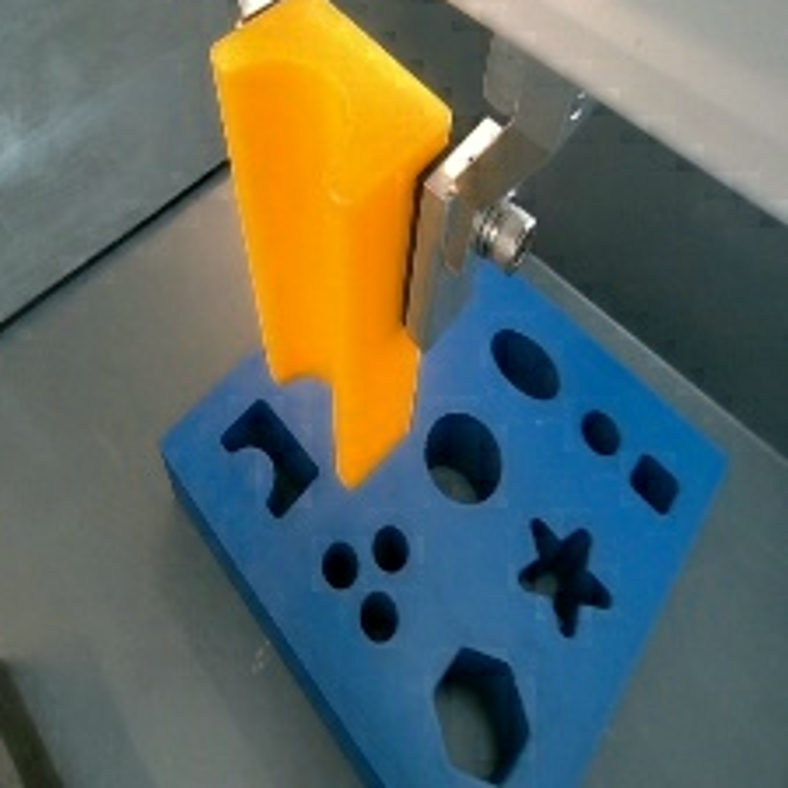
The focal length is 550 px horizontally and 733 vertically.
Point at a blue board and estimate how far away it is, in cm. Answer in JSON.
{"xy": [481, 607], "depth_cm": 26.5}
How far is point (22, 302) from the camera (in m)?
0.397
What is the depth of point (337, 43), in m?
0.119
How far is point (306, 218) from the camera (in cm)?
14.5
